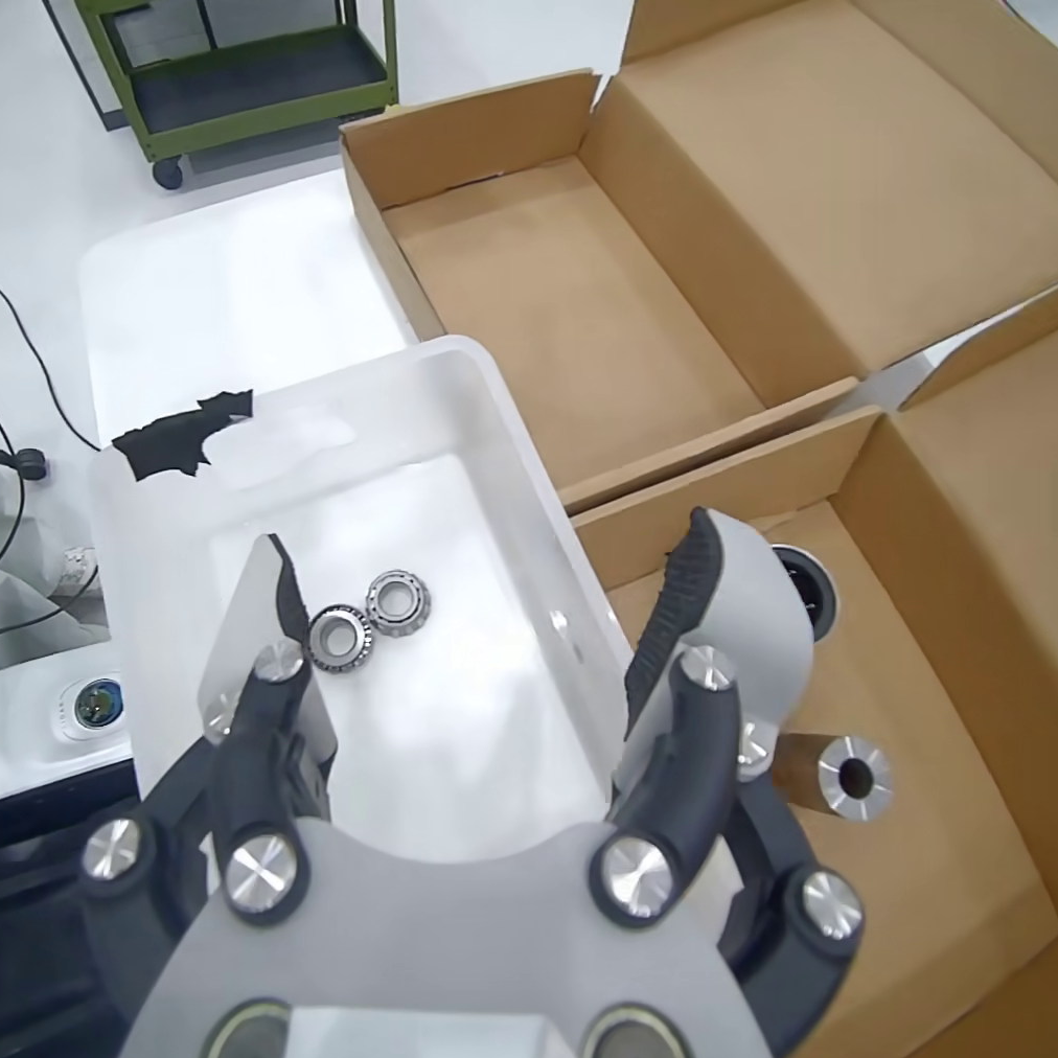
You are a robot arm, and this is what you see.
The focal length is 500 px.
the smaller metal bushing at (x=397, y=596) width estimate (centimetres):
3.6
